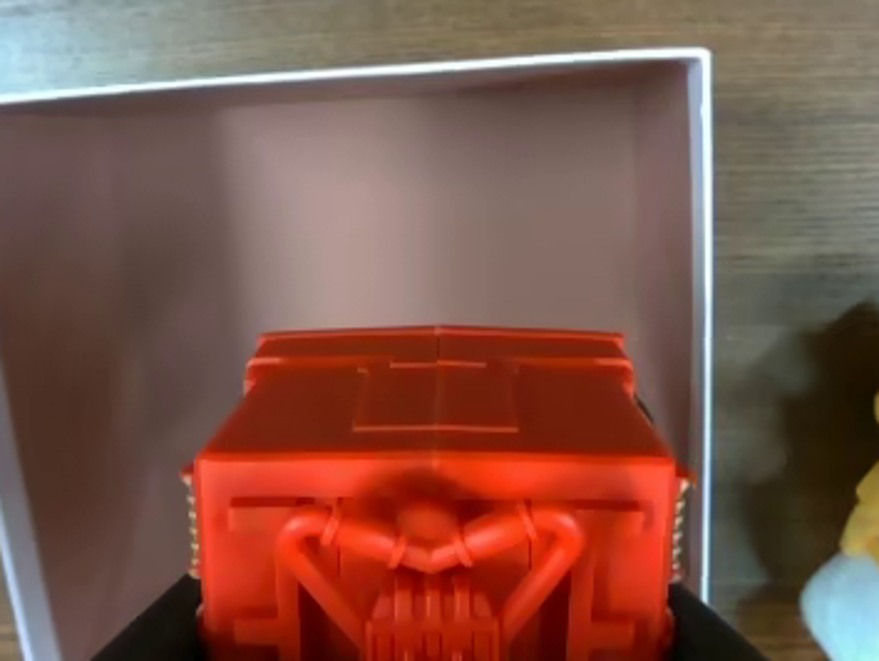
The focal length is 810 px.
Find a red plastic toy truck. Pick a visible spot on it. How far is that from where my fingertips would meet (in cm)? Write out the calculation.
Where the fingertips would meet: at (445, 601), depth ≈ 9.5 cm
Red plastic toy truck: at (435, 478), depth ≈ 7.3 cm
Ahead = object depth - fingertip depth = 7.3 - 9.5 = -2.2 cm
Right of the fingertips ≈ -0.1 cm
Down from the fingertips ≈ -1.9 cm
Distance = sqrt(ahead^2 + right^2 + down^2) = sqrt((-2.2)^2 + (-0.1)^2 + (-1.9)^2) = 2.9 cm
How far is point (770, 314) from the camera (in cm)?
28.8
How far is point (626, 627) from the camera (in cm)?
7.6
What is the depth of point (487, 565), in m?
0.073
